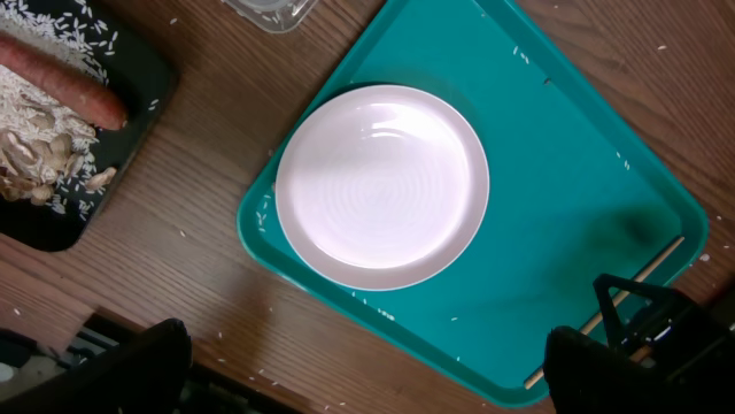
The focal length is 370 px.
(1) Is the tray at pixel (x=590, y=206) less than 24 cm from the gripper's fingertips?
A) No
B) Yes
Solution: A)
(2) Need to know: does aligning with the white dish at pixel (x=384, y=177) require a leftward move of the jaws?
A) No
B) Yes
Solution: A)
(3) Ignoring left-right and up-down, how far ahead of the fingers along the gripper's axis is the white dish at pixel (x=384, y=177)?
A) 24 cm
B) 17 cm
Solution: A)
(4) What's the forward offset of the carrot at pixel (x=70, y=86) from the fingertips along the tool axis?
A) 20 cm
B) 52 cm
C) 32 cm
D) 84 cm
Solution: A)
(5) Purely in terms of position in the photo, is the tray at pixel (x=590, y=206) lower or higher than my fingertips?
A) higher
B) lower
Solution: A)
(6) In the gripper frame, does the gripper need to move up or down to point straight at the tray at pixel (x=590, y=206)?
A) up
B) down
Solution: B)
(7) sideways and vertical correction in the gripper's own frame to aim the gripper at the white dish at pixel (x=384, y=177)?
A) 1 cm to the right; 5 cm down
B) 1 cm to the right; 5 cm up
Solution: A)
